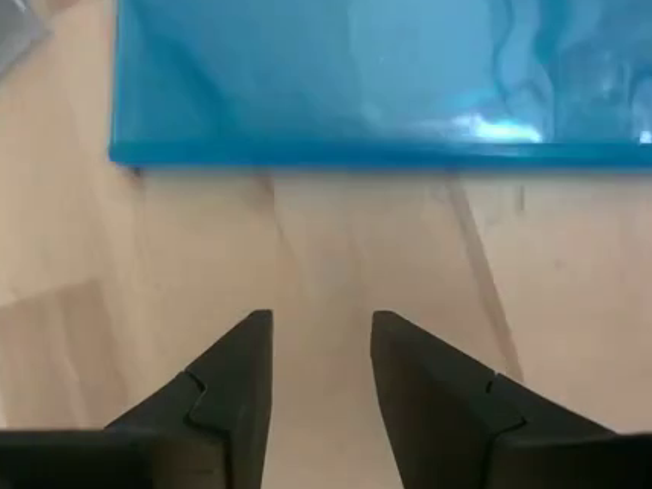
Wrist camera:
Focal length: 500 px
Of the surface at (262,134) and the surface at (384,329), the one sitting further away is the surface at (262,134).
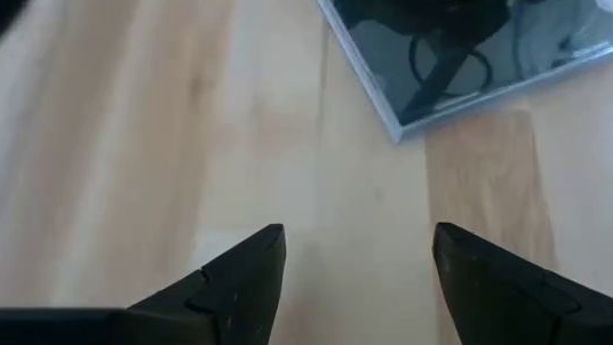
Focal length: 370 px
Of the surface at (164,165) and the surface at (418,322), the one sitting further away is the surface at (164,165).
